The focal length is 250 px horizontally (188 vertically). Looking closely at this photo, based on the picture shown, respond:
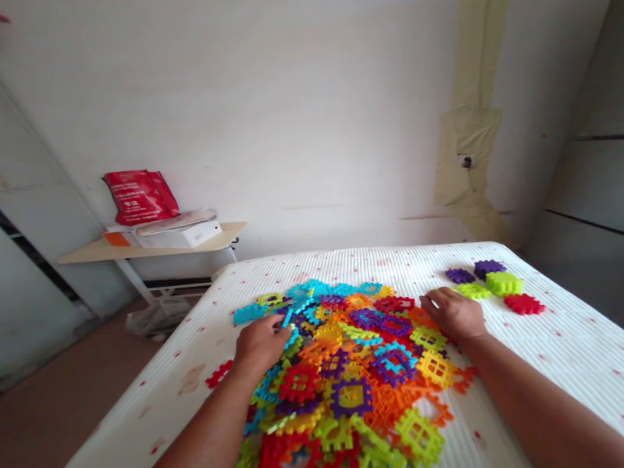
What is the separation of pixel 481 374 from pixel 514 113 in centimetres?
137.5

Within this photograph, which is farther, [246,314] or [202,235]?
[202,235]

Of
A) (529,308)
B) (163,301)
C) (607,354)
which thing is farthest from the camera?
(163,301)

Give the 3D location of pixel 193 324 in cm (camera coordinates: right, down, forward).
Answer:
(-24.5, 25.5, 56.3)

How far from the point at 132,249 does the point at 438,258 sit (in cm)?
145.3

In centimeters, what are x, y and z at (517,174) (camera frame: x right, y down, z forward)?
(104.6, -40.0, 112.0)

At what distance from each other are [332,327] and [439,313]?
0.185 m

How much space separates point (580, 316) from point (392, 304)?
0.334 metres

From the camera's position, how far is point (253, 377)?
32.1cm

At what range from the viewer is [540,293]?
0.455 meters

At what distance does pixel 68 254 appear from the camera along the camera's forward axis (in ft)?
4.722

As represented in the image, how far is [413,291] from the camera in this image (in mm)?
538

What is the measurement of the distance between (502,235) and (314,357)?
4.892 feet

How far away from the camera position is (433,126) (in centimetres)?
107.3

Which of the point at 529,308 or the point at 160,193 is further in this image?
the point at 160,193

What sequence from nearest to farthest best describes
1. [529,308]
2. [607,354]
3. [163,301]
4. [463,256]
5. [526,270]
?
[607,354] < [529,308] < [526,270] < [463,256] < [163,301]

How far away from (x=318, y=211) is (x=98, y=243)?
1170 millimetres

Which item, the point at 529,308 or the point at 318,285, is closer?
the point at 529,308

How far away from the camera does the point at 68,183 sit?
1.549 meters

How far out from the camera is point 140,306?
169.1cm

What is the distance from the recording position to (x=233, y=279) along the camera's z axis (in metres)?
0.707

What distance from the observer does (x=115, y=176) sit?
1.306 metres

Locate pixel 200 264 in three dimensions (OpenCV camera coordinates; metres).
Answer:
(-0.735, 0.276, 1.782)
